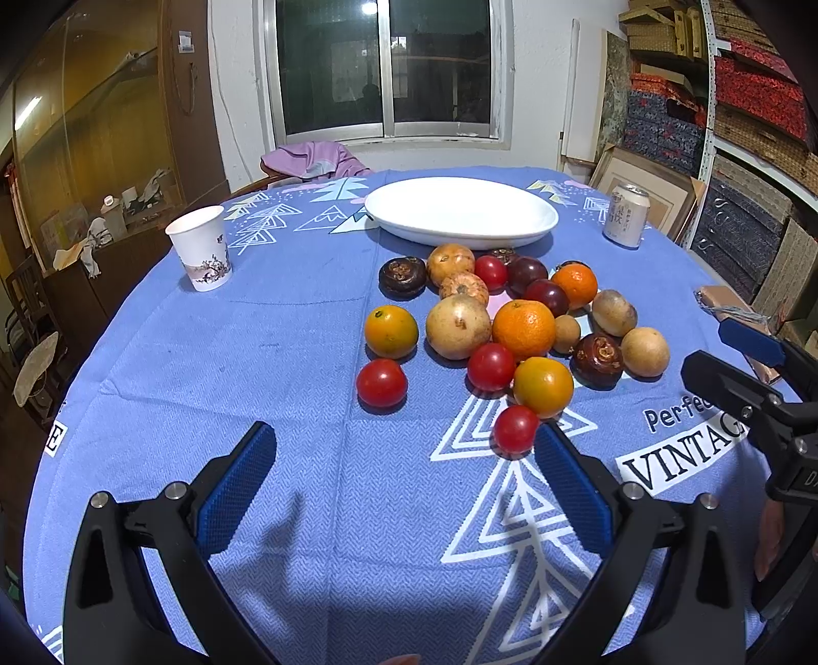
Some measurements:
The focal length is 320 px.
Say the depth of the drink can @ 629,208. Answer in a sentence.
Relative to the camera, the drink can @ 629,208 sits at a depth of 0.337 m.
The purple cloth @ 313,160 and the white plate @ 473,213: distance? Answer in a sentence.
Going straight from the purple cloth @ 313,160 to the white plate @ 473,213 covers 0.876 m.
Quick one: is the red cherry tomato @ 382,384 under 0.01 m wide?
no
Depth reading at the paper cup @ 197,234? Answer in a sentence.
Measured from the camera, the paper cup @ 197,234 is 0.266 m away.
